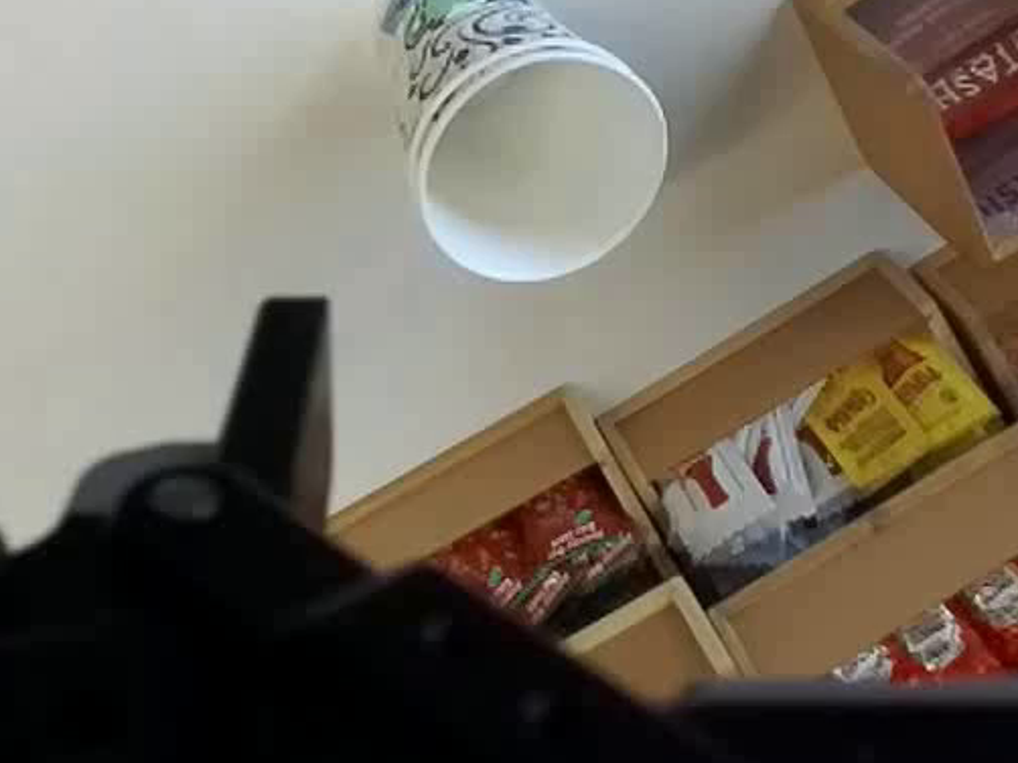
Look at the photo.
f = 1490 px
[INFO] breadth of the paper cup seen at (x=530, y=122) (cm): 10.8
